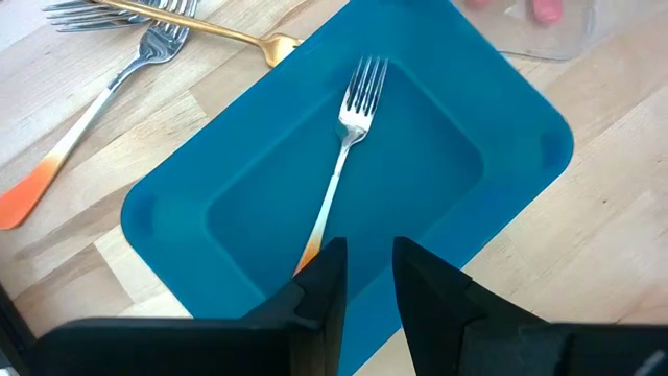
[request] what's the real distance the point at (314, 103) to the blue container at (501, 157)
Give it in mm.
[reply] 121 mm
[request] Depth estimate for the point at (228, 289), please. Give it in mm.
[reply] 199 mm
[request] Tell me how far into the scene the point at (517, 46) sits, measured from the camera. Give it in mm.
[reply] 230 mm
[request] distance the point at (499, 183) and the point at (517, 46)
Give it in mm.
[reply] 102 mm
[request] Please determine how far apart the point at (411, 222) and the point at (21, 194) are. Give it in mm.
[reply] 249 mm
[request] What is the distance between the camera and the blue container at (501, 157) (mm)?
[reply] 206 mm
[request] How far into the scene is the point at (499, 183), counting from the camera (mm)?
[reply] 203 mm
